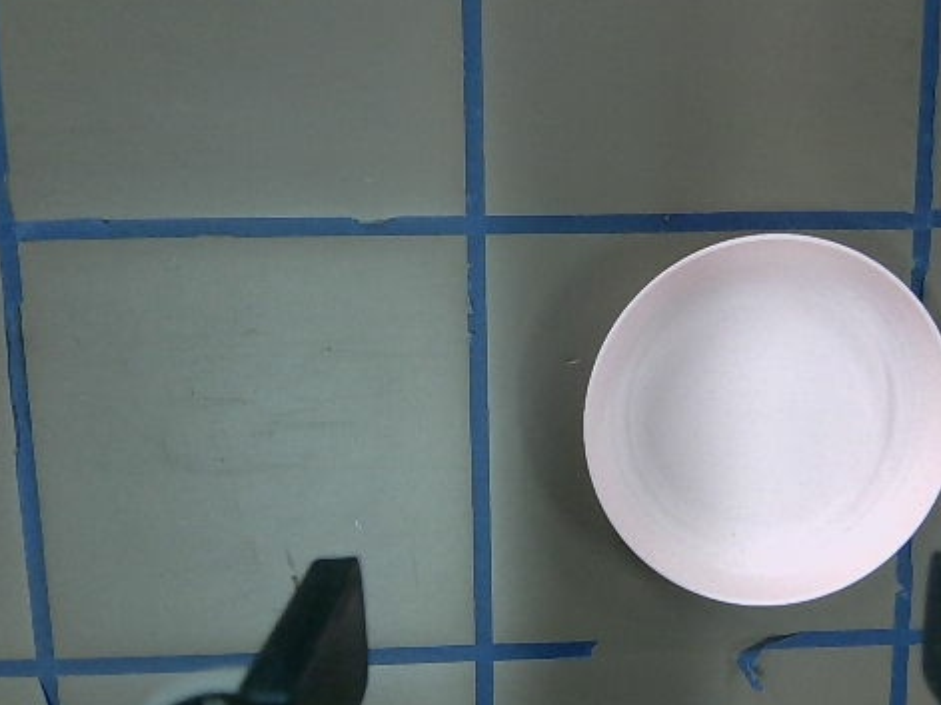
depth to the bowl at pixel (770, 418): 506 mm
end effector lateral offset to the bowl at pixel (770, 418): 86 mm to the right
